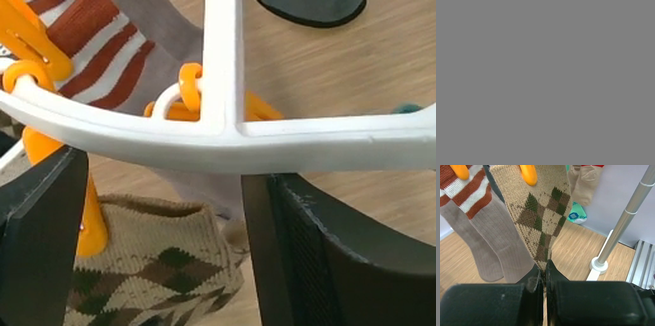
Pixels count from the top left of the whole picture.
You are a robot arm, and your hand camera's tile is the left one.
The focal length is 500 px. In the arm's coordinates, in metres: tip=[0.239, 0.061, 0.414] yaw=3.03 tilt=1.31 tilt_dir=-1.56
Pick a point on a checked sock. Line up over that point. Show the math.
Checked sock: pixel (157, 278)
Going straight down, the gripper lands at: (162, 160)
Error right in the image: about -0.026 m
Error up in the image: about -0.030 m
Image right, in the arm's axes = (cos(yaw), sin(yaw)) = (cos(3.03), sin(3.03)) = (-0.994, 0.111)
Image up, in the arm's axes = (-sin(yaw), cos(yaw)) = (-0.111, -0.994)
Move = error right * image right + error up * image up = -0.026 * (-0.994, 0.111) + (-0.030) * (-0.111, -0.994) = (0.029, 0.027) m
New position = tip + move = (0.239, 0.061) + (0.029, 0.027) = (0.268, 0.088) m
Distance to move = sqrt(0.029^2 + 0.027^2) = 0.040 m
Already lined up (within 0.02 m)? 0.040 >= 0.02, so no
